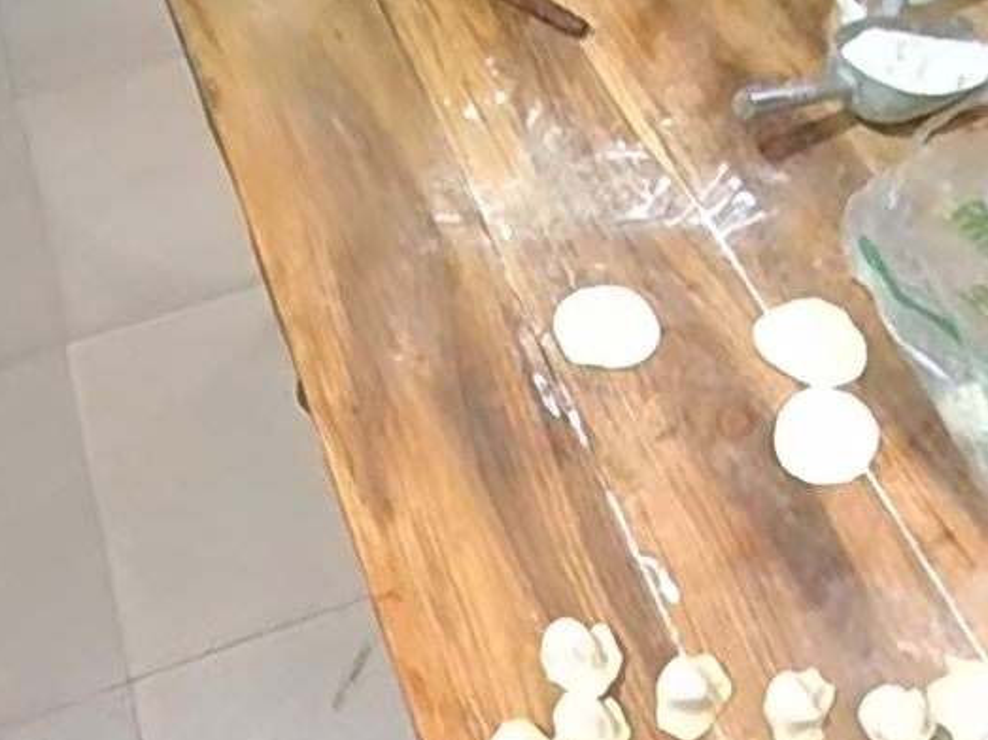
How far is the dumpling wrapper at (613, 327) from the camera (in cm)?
70.7
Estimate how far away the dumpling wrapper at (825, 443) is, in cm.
66.2
